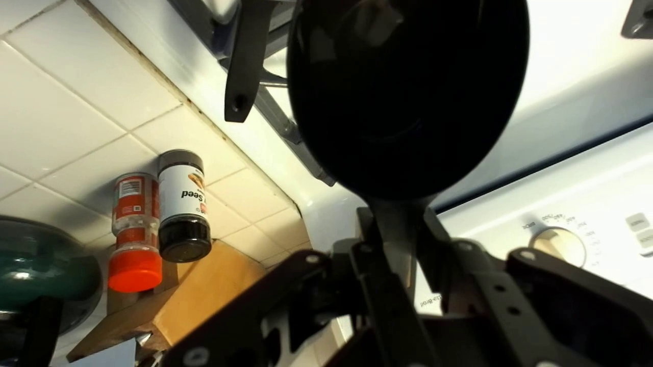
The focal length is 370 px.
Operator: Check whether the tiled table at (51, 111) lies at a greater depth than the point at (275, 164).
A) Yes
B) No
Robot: B) No
